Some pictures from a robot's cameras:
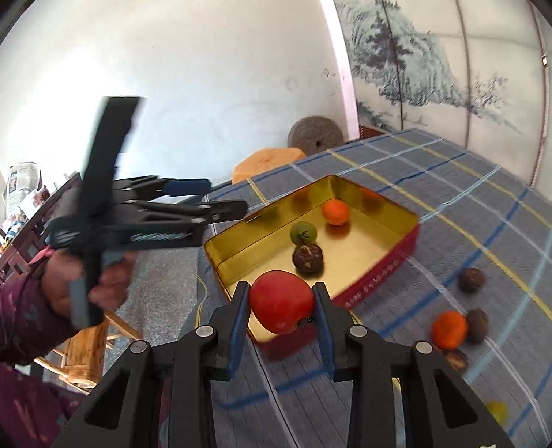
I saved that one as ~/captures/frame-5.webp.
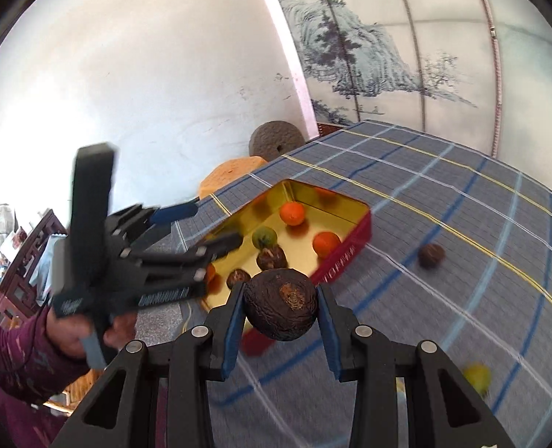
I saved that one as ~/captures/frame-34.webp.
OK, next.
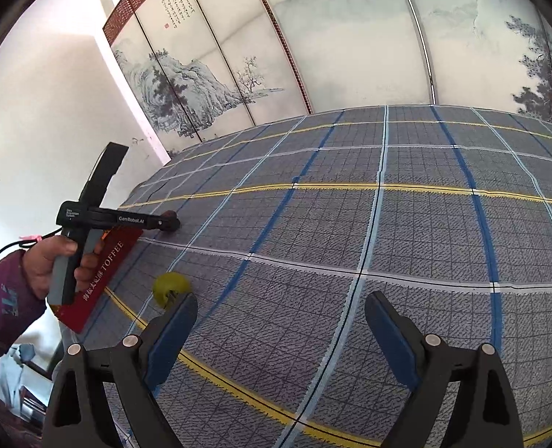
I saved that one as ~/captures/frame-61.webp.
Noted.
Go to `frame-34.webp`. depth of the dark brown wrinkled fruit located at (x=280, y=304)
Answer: 9.8 centimeters
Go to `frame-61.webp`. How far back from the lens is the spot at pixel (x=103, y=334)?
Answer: 19.7 centimeters
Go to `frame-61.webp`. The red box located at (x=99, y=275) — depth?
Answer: 27.3 centimeters
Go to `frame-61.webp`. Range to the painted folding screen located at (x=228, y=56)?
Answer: 93.7 centimeters
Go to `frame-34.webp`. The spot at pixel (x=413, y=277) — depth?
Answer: 23.0 centimeters
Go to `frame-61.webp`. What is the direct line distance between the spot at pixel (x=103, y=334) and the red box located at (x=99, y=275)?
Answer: 11.5 centimeters
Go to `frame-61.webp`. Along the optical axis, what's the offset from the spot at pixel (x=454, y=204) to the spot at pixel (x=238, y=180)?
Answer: 19.8 centimeters
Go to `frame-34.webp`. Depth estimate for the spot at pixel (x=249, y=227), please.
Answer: 38.0 centimeters
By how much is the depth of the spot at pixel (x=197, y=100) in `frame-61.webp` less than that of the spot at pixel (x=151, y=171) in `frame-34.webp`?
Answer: 21.1 centimeters
